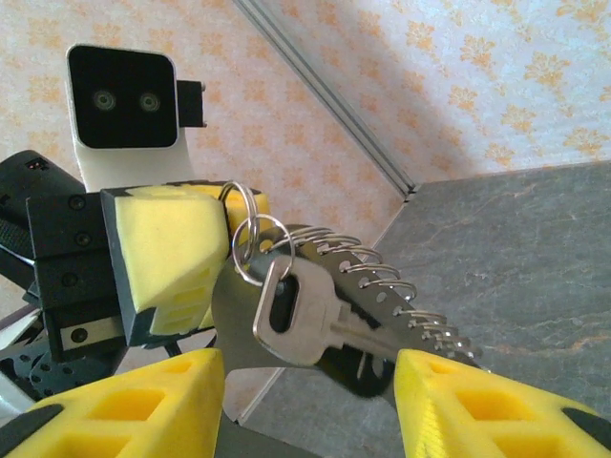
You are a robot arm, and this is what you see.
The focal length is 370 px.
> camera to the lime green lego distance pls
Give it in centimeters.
not in view
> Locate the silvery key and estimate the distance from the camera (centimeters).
(307, 322), 11.3 centimetres
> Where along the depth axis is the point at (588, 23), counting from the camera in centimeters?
around 41.5 centimetres
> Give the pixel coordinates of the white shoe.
no white shoe in view
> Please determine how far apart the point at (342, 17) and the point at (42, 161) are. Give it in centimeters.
around 58.5 centimetres
